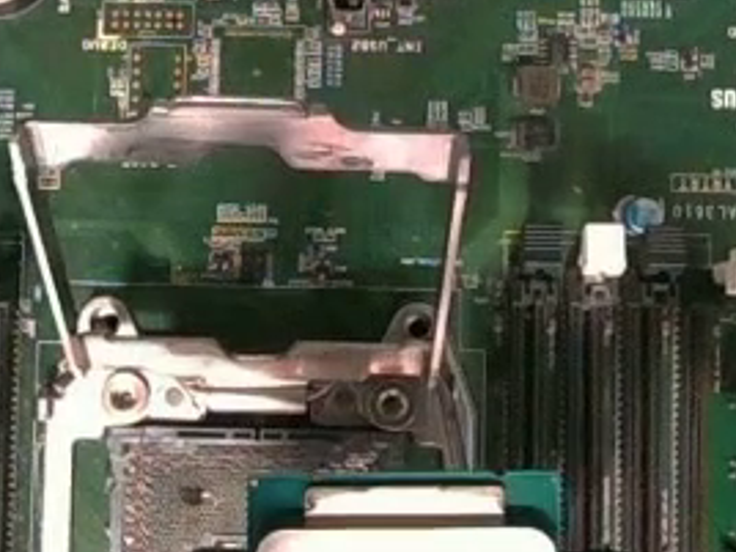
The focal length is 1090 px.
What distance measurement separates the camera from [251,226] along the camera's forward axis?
0.642ft

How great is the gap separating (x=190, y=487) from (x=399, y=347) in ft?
0.14

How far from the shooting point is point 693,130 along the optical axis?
0.649 ft

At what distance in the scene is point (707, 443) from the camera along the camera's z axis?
0.629 ft

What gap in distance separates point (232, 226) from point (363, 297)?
0.088ft

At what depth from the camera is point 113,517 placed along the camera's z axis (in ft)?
0.63

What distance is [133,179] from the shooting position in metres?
0.20

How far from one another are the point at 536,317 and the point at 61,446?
8.7 centimetres

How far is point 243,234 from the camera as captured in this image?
196mm

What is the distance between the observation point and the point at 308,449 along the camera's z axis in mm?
192

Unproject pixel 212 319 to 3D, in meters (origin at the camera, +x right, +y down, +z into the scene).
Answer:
(-0.028, 0.008, 0.196)

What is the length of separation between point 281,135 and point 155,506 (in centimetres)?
6.8

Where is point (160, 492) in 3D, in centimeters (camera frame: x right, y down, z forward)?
(-3.6, 3.7, 19.2)

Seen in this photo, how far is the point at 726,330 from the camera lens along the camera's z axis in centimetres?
18.5

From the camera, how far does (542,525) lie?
157 mm

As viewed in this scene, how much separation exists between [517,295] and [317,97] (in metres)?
0.05

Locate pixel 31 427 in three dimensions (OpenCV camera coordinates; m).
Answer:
(-0.060, 0.026, 0.194)

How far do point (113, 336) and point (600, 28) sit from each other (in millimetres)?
103
